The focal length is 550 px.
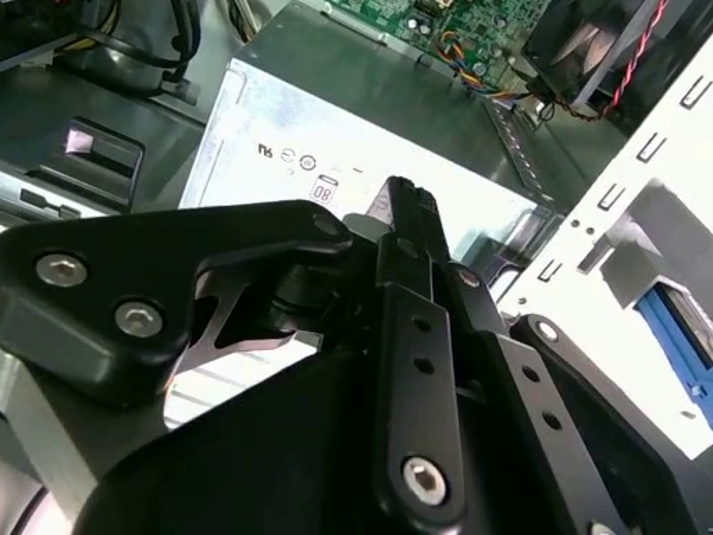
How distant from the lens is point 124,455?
67 millimetres

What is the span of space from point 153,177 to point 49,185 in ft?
0.221

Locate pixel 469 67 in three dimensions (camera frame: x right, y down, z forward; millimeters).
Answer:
(68, -121, 326)

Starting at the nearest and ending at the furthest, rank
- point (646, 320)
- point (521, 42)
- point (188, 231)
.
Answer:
point (188, 231) → point (521, 42) → point (646, 320)

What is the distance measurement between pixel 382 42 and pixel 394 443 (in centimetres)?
30.5

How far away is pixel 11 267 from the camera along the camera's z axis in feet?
0.236

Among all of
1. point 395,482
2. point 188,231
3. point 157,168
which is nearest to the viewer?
point 395,482

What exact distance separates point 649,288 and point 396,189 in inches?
11.69

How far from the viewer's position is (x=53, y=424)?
0.069 m

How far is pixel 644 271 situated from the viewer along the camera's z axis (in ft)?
1.261

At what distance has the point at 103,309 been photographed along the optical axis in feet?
0.238

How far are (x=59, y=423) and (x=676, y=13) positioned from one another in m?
0.207

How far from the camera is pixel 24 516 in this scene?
41.1 centimetres

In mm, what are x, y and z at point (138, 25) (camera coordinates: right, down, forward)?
(-133, -148, 329)

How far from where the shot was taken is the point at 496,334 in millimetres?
99

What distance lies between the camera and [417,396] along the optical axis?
76mm

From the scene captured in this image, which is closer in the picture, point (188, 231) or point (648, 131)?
point (188, 231)

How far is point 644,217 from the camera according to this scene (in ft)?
1.260

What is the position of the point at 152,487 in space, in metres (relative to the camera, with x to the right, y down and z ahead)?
(-0.022, 0.023, 0.059)

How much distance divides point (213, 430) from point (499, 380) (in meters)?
0.045

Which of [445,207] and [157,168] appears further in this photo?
[157,168]

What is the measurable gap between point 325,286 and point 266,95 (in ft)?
0.377
